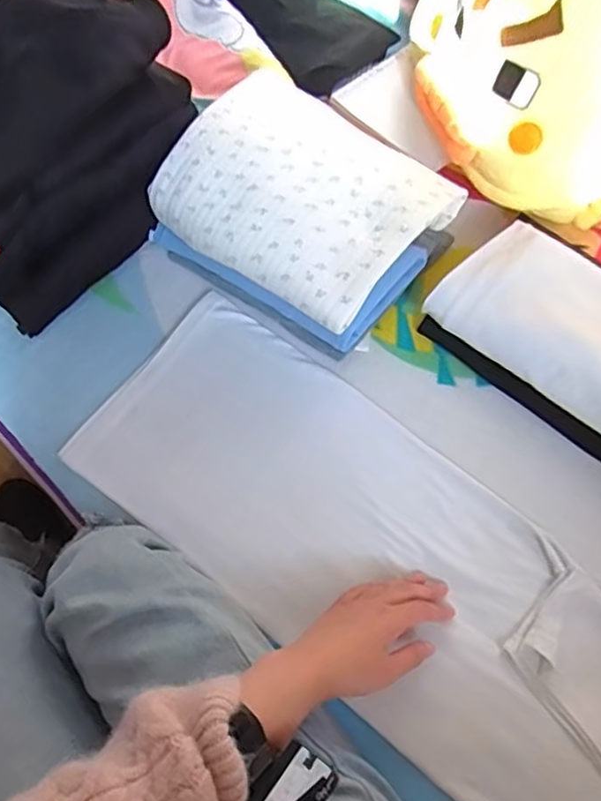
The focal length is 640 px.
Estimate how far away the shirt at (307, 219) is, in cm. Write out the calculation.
Endpoints: (187, 129), (397, 261)
True span ≈ 24.7 cm
Apparent span = sqrt((397 - 187)^2 + (261 - 129)^2) = 248 px
Depth = focal length * true span / apparent span = 640 * 24.7 / 248 = 63.7 cm
